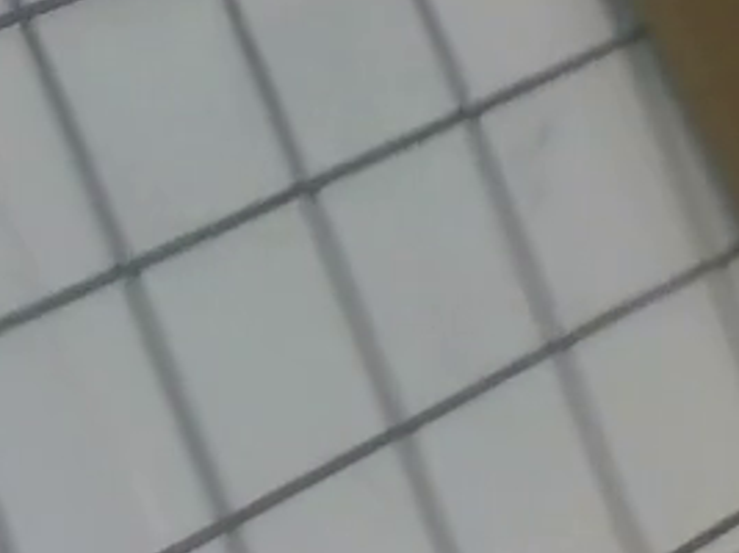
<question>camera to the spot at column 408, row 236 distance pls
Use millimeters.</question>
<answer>about 325 mm</answer>
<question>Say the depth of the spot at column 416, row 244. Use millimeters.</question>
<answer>about 325 mm</answer>
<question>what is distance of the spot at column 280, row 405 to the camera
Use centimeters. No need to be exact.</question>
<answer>about 31 cm</answer>
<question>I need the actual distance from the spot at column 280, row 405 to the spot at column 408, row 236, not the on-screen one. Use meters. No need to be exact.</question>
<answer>about 0.04 m</answer>
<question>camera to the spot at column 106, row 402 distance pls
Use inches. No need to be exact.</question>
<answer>about 11 in</answer>
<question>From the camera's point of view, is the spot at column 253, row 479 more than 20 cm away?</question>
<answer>yep</answer>
